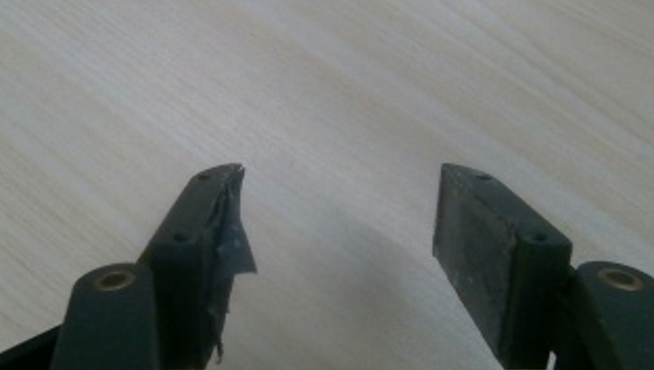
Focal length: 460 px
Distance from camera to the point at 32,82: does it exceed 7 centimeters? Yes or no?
Yes.
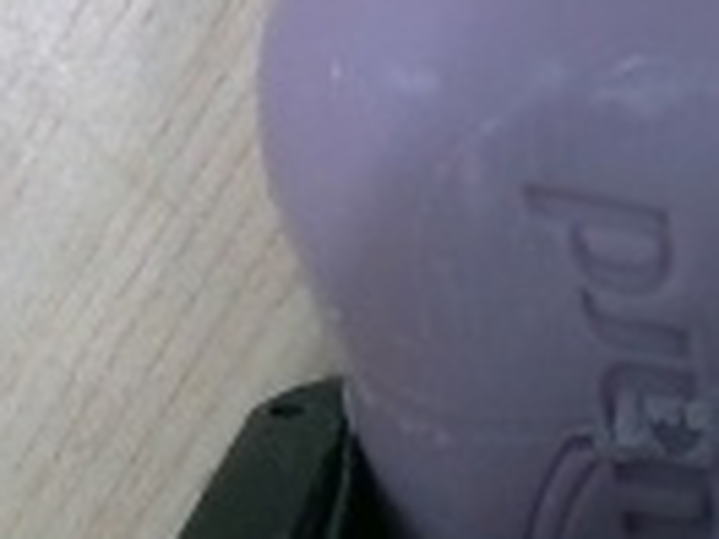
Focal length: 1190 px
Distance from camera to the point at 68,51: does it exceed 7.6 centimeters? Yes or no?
Yes.
